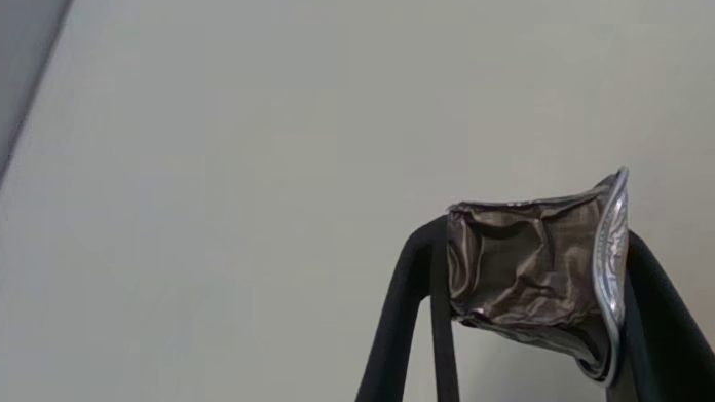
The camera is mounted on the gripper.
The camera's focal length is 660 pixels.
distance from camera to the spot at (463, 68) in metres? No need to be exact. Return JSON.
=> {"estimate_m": 0.23}
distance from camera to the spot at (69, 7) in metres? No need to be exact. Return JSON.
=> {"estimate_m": 0.30}
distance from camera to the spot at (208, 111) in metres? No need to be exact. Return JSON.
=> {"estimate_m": 0.27}
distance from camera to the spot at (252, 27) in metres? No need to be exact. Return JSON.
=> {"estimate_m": 0.27}
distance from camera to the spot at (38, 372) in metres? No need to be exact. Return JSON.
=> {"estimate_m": 0.27}
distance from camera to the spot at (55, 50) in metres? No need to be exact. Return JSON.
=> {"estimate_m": 0.30}
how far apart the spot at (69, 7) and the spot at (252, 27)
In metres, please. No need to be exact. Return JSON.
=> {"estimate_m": 0.08}
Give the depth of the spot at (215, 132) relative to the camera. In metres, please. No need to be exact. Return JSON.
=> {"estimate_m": 0.26}
